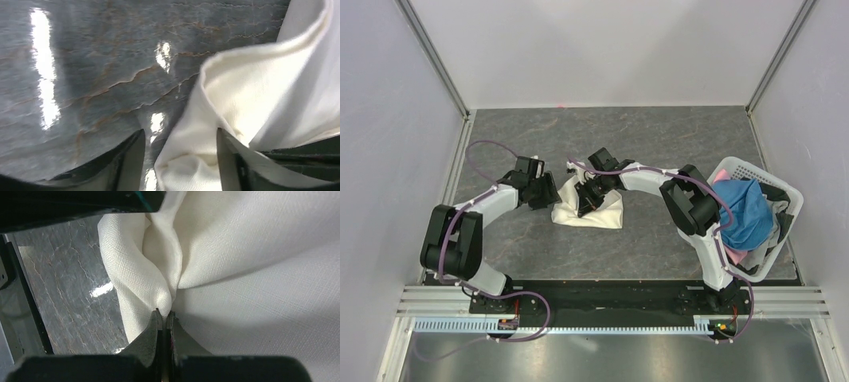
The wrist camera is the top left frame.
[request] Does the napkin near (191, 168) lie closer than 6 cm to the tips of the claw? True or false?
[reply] true
